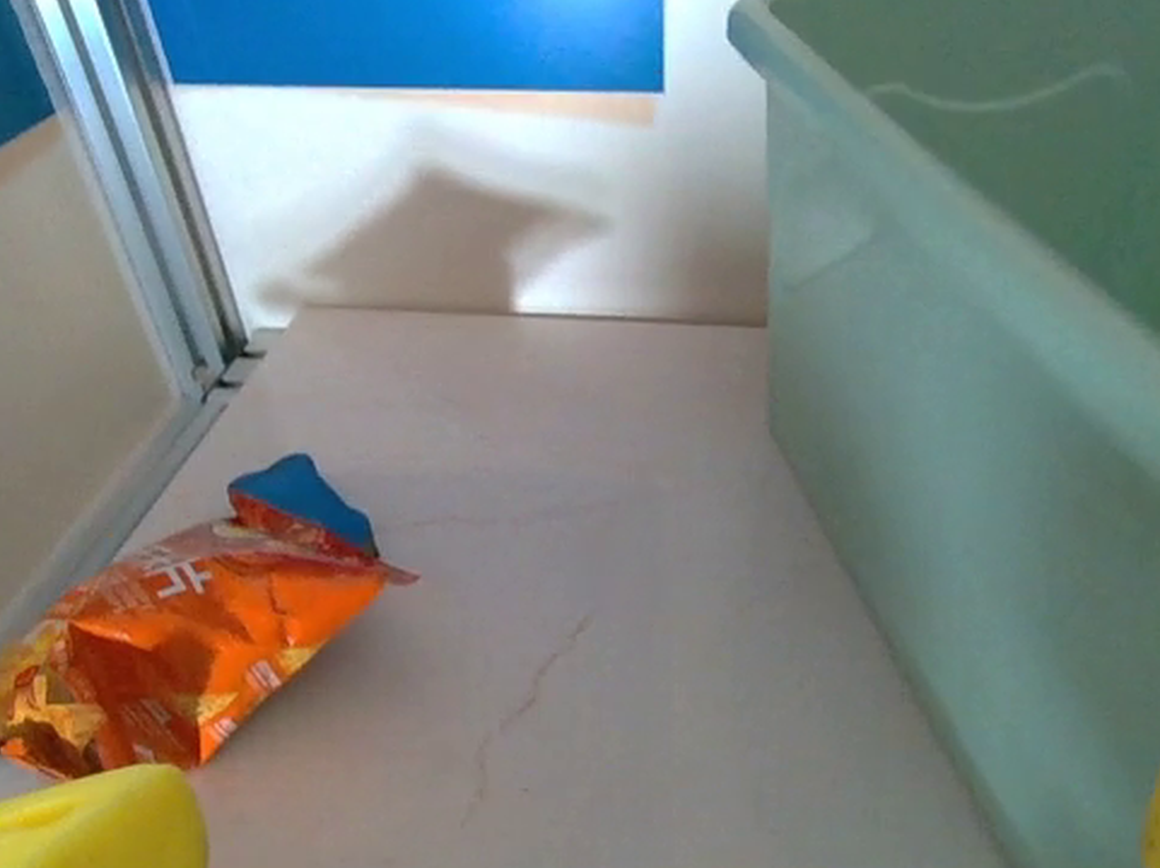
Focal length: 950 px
Operator: What depth would a depth sensor at the camera report for the orange snack packet? A rough figure will do. Write numbers in words.
Robot: Twenty-eight centimetres
Operator: Ignore everything else; how wide is the orange snack packet? A rough figure will do. Write numbers in words.
Robot: Seven centimetres
